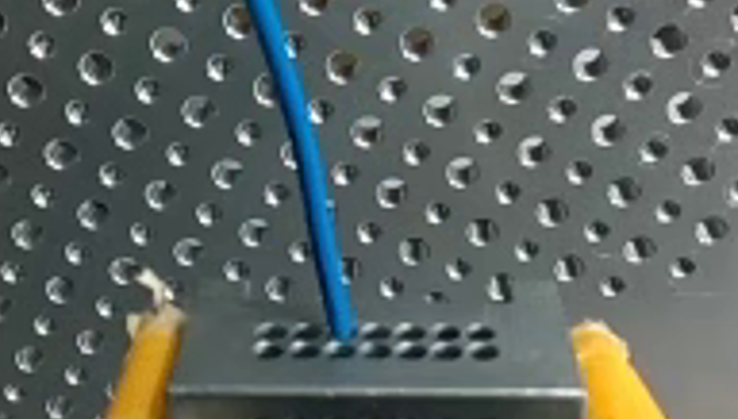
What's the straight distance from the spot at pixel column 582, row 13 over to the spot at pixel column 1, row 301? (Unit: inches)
roughly 7.2 in
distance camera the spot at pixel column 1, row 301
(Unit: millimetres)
Somewhere near 337 mm.
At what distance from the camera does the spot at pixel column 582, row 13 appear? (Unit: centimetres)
I'd estimate 28.8 cm.
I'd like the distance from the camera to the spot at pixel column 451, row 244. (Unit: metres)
0.323 m from the camera.
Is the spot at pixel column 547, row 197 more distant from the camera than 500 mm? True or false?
False.
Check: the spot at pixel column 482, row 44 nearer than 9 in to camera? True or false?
False.
